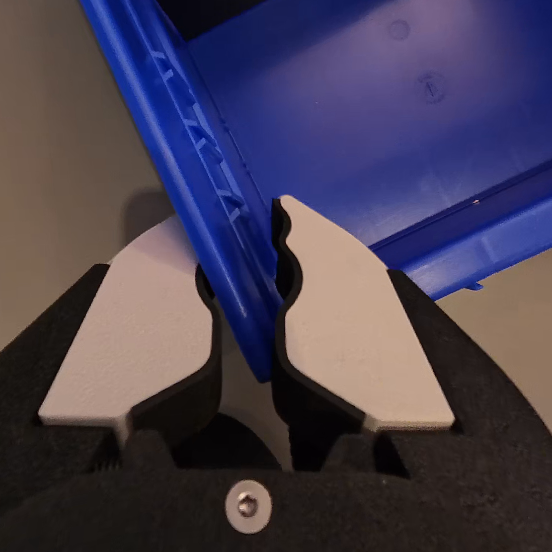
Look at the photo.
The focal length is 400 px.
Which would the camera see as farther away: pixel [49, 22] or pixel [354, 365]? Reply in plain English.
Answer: Pixel [49, 22] is further away.
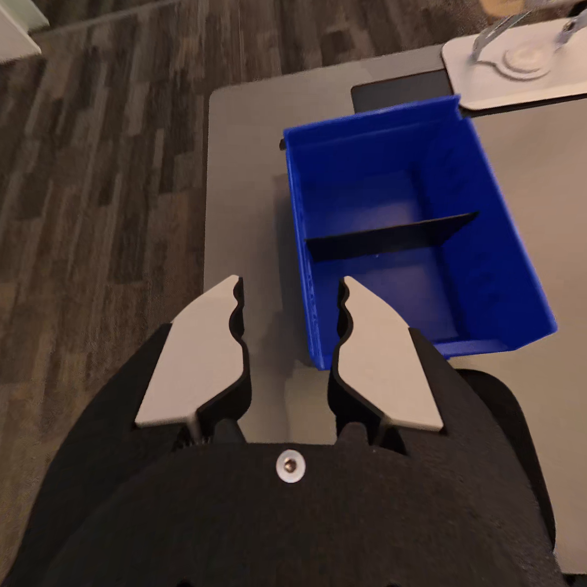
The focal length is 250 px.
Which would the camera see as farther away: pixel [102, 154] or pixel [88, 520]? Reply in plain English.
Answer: Pixel [102, 154] is further away.
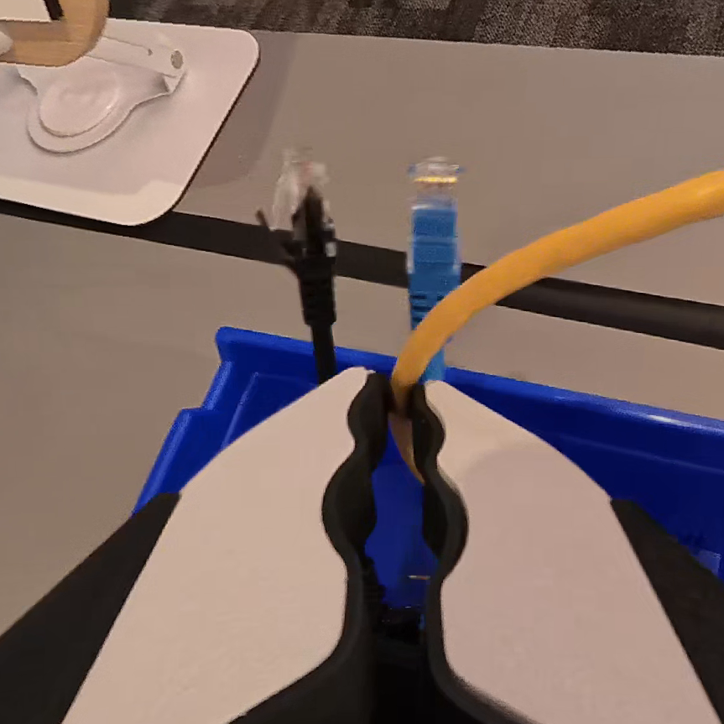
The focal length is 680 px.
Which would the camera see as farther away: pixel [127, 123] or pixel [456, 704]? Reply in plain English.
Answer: Pixel [127, 123] is further away.
